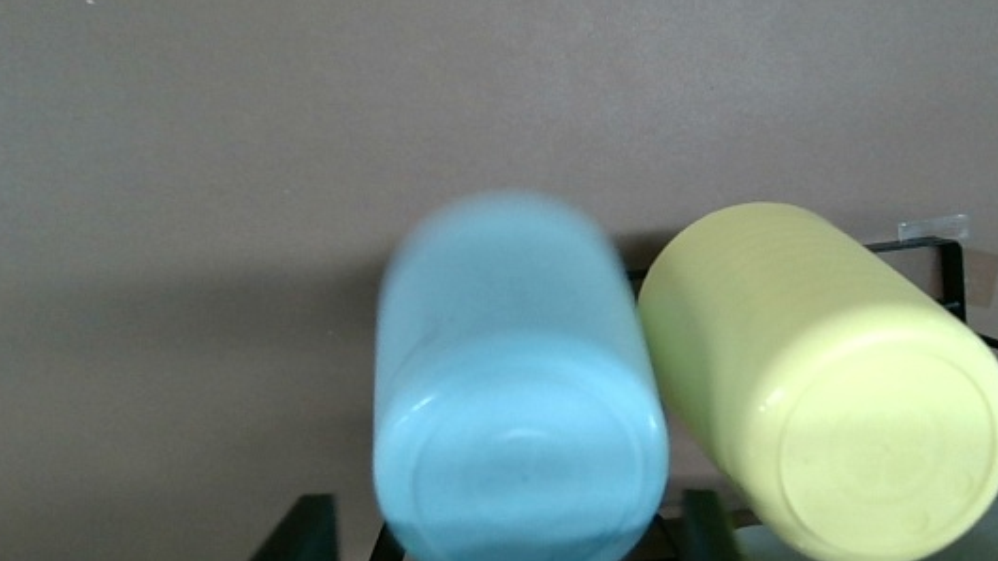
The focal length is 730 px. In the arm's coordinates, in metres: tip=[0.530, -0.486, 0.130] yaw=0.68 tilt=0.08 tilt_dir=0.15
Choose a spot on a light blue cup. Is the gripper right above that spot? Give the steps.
Light blue cup: at (520, 454)
Where the gripper would land: (511, 517)
Error right in the image: about 0.002 m
Error up in the image: about 0.023 m
Image right, in the arm's axes = (cos(yaw), sin(yaw)) = (cos(0.68), sin(0.68)) = (0.778, 0.629)
Image up, in the arm's axes = (-sin(yaw), cos(yaw)) = (-0.629, 0.778)
Move = error right * image right + error up * image up = 0.002 * (0.778, 0.629) + 0.023 * (-0.629, 0.778) = (-0.013, 0.019) m
New position = tip + move = (0.530, -0.486) + (-0.013, 0.019) = (0.517, -0.467) m
Distance to move = sqrt((-0.013)^2 + 0.019^2) = 0.023 m
Lined up (within 0.02 m)? 0.023 >= 0.02, so no
